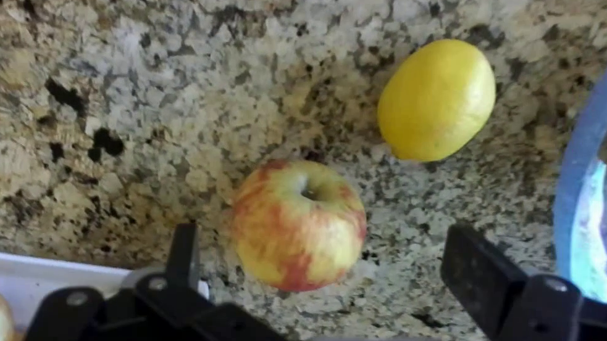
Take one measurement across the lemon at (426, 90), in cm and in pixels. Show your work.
Actual span ≈ 5.7 cm
Edges: (401, 62), (470, 139)
Apparent span = √((470 − 401)² + (139 − 62)²) = 103 px
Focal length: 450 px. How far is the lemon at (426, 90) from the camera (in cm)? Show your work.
Distance = focal length × actual span / apparent span = 450 × 5.7 / 103 = 24.9 cm
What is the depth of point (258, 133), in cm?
31.0
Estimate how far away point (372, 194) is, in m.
0.320
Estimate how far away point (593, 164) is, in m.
0.197
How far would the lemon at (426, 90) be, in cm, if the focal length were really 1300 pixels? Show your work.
Distance = focal length × actual span / apparent span = 1300 × 5.7 / 103 = 71.9 cm
